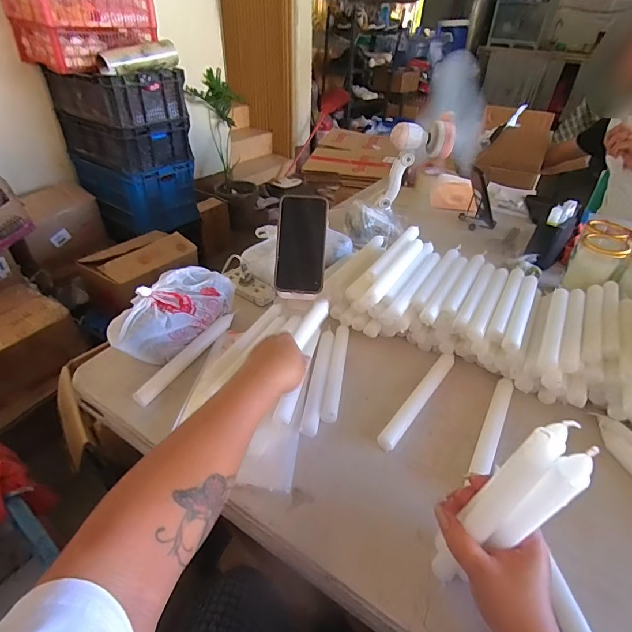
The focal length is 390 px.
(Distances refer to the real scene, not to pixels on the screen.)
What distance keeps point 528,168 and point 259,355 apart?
1712 millimetres

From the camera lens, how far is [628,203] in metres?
1.26

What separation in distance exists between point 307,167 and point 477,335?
139.9cm

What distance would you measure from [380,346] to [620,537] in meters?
0.36

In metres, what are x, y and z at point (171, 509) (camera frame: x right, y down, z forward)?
(-0.115, 0.154, 0.312)

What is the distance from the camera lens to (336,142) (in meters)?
2.02

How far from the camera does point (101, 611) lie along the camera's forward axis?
0.24 metres

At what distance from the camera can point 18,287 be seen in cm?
130.6

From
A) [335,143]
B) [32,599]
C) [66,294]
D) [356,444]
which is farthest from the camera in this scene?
[335,143]

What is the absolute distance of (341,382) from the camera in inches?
22.15

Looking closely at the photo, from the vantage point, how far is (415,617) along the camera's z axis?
0.36 metres

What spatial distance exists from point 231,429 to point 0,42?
7.893ft

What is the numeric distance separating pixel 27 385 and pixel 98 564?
1129 millimetres

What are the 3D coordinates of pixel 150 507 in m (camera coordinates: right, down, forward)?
(-0.129, 0.149, 0.306)

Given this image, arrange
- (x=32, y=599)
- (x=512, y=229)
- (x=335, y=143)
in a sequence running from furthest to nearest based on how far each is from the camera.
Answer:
1. (x=335, y=143)
2. (x=512, y=229)
3. (x=32, y=599)

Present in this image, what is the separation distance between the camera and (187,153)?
1.94 meters

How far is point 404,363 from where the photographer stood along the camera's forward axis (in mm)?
612

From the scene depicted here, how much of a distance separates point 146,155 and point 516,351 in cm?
177.4

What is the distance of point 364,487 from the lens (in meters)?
0.45

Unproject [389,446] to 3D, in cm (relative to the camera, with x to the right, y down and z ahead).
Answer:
(9.0, 16.0, 48.3)

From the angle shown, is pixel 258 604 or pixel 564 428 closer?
pixel 564 428

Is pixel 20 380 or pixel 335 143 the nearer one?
pixel 20 380
